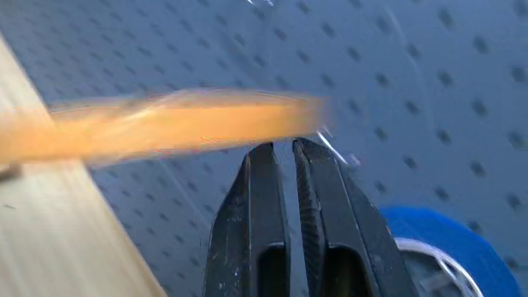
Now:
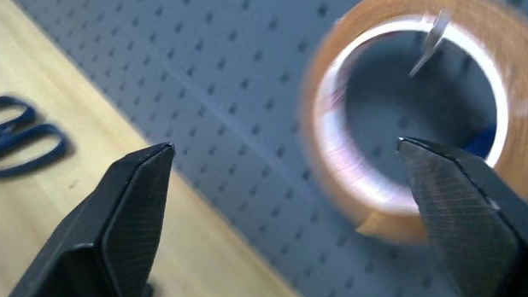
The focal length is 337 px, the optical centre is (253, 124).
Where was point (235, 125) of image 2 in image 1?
[177, 179]
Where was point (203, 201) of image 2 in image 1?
[132, 242]
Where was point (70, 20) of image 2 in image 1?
[45, 52]
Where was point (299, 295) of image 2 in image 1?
out of view
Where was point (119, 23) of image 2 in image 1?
[93, 69]
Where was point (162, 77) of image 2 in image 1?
hidden
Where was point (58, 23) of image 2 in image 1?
[32, 51]
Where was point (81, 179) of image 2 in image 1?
[20, 203]
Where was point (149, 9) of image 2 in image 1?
[125, 66]
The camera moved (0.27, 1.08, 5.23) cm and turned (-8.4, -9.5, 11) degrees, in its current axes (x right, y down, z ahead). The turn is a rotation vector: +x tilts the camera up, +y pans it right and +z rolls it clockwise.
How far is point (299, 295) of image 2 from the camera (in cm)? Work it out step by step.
In image 1: out of view, so can't triangulate
Estimated depth ≈ 27.6 cm
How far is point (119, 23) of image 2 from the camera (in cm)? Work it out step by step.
In image 1: (93, 69)
Lens distortion: small
Without the rotation = (93, 69) rotated by (8.4, 9.5, -11) degrees = (142, 48)
Disparity in y = 48 - 23 = 25 px
Pixels from centre = 48 - 124 = -76 px
Depth = (focal length · move down - pixels from centre · move ahead) / disparity = (337 · 1.08 - (-76) · 5.23) / 25 = (363.96 - (-397.48)) / 25 = 761.44 / 25 = 30.5 cm
